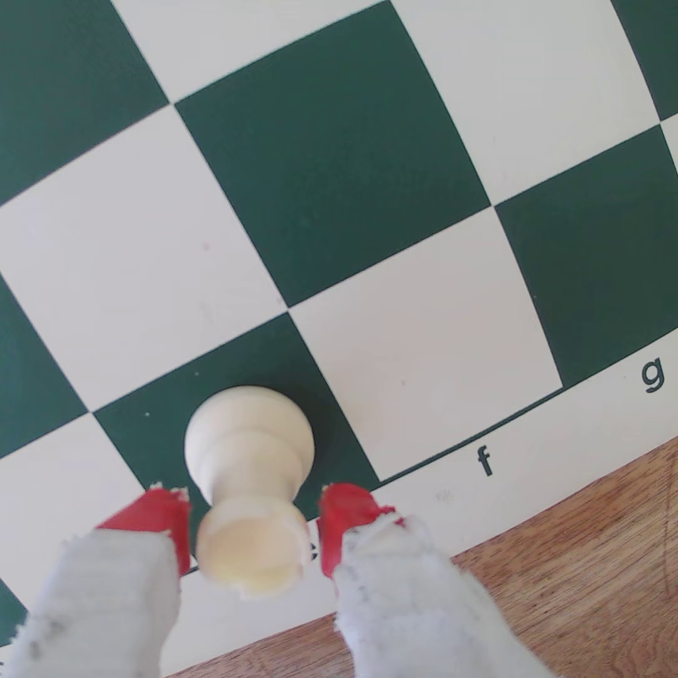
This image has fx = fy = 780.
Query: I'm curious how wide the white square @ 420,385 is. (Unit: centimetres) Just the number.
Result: 3.6
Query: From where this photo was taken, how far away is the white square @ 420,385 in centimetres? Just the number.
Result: 12.4
